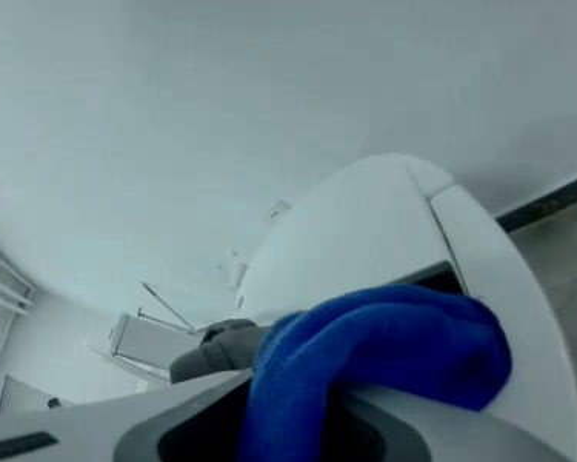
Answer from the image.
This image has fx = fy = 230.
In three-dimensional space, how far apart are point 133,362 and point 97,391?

3642mm.

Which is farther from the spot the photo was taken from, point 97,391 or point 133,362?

Point 97,391.

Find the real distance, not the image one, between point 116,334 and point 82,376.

3676mm.

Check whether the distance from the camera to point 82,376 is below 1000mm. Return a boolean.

False

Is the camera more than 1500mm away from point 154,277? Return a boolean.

False

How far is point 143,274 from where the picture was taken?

1056mm.

